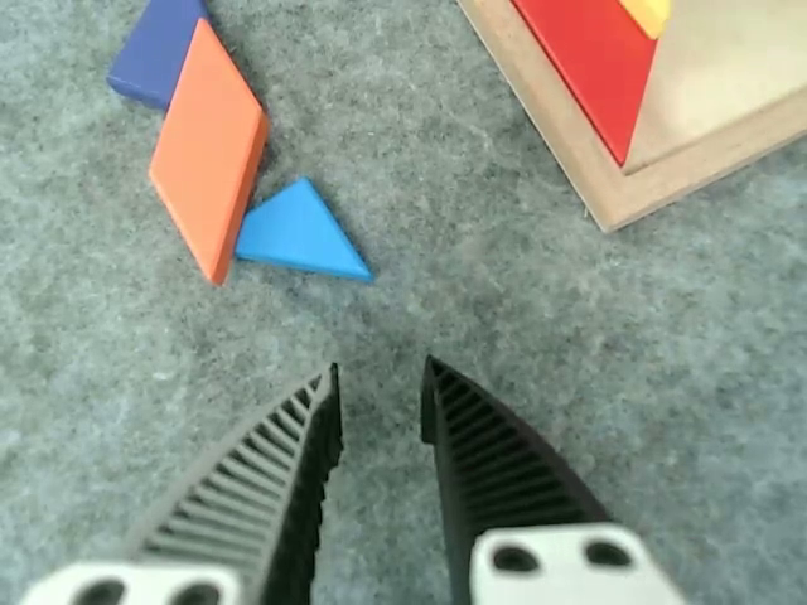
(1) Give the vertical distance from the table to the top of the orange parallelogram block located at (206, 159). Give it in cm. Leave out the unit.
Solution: 2.0
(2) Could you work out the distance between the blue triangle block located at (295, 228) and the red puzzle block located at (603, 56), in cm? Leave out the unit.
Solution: 9.7
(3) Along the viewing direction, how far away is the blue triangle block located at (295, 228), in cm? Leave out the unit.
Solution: 15.0
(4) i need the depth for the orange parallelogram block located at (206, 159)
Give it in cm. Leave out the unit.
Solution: 14.6
